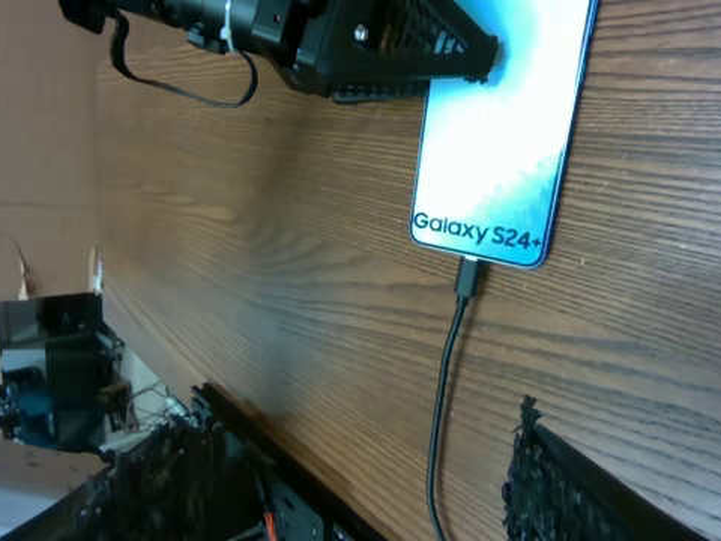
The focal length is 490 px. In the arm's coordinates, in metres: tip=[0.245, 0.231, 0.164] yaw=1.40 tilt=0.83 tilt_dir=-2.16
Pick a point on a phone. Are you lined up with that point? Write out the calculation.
Phone: pixel (497, 122)
Where the gripper would land, going straight down: (643, 313)
Gap right in the image: about -0.072 m
Gap up in the image: about 0.090 m
Image right, in the arm's axes = (cos(yaw), sin(yaw)) = (cos(1.40), sin(1.40)) = (0.170, 0.985)
Image up, in the arm's axes = (-sin(yaw), cos(yaw)) = (-0.985, 0.170)
Move = gap right * image right + gap up * image up = -0.072 * (0.170, 0.985) + 0.090 * (-0.985, 0.170) = (-0.101, -0.056) m
Target = tip + move = (0.245, 0.231) + (-0.101, -0.056) = (0.144, 0.175) m
Length of the move = sqrt((-0.101)^2 + (-0.056)^2) = 0.115 m
Lined up (within 0.02 m)? 0.115 >= 0.02, so no
